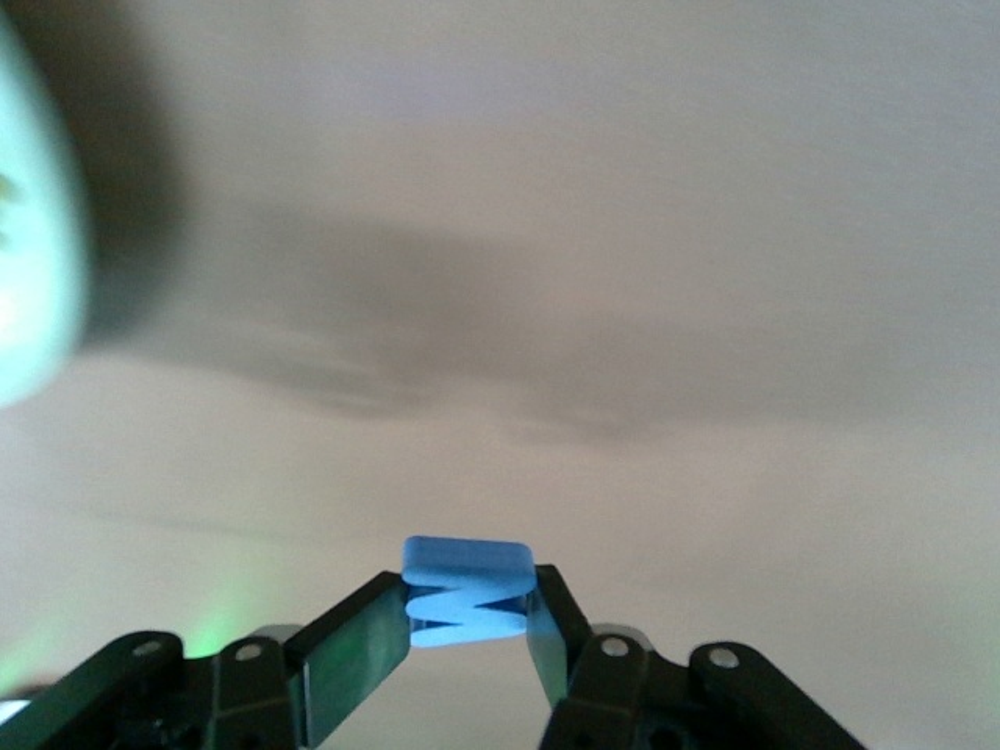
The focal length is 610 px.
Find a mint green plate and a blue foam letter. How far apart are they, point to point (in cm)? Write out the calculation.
Mint green plate: at (42, 225), depth ≈ 15.9 cm
Blue foam letter: at (471, 585), depth ≈ 14.0 cm
Difference across the image ≈ 14.5 cm
Depth difference = 15.9 − 14.0 = 1.9 cm
Total distance = √(difference across the image² + depth difference²) = √(14.5² + 1.9²) = 14.6 cm
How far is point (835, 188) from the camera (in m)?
0.150
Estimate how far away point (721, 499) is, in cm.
24.7
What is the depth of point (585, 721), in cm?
8.8
